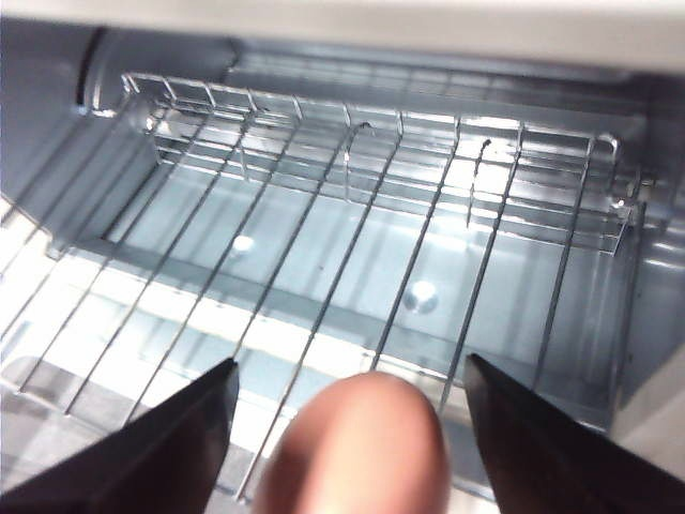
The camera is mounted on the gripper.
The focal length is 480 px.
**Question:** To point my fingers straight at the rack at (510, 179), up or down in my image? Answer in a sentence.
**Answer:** In image space, the end effector points at the rack at (510, 179) after moving up.

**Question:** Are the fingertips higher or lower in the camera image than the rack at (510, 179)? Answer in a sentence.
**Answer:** The fingertips are lower in the camera image.

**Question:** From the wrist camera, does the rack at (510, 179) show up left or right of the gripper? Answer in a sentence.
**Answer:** In the photo, the rack at (510, 179) is found to the right of the gripper.

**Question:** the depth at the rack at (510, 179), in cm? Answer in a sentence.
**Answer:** The estimated depth of the rack at (510, 179) from the camera is 23.6 cm.

